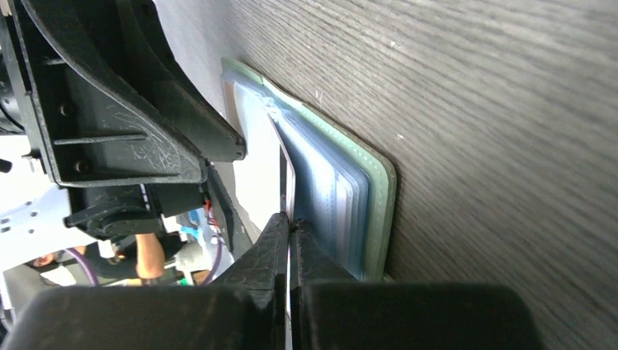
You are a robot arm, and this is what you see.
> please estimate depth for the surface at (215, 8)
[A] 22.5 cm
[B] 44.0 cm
[A]
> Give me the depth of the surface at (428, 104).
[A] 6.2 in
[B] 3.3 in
[B]
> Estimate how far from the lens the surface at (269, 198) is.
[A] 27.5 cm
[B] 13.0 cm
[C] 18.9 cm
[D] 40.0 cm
[C]
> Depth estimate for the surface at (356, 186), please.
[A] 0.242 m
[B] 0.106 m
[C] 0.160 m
[B]
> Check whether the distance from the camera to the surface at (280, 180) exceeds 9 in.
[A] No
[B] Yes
[A]
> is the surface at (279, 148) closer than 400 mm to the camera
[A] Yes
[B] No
[A]
